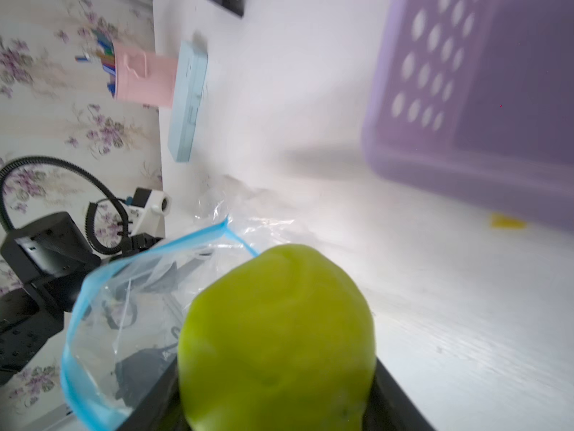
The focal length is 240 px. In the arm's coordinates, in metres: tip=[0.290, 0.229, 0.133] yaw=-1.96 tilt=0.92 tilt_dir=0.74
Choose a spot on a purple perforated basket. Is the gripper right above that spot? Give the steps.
Purple perforated basket: at (489, 113)
Going straight down, the gripper lands at: (409, 277)
Offset right in the picture ≈ 0.036 m
Offset up in the picture ≈ 0.099 m
Picture right, in the arm's axes = (cos(yaw), sin(yaw)) = (cos(-1.96), sin(-1.96)) = (-0.379, -0.925)
Picture up, in the arm's axes = (-sin(yaw), cos(yaw)) = (0.925, -0.379)
Move = offset right * picture right + offset up * picture up = 0.036 * (-0.379, -0.925) + 0.099 * (0.925, -0.379) = (0.078, -0.071) m
Target = tip + move = (0.290, 0.229) + (0.078, -0.071) = (0.368, 0.158) m
Length of the move = sqrt(0.078^2 + (-0.071)^2) = 0.105 m
Lined up (within 0.02 m)? 0.105 >= 0.02, so no
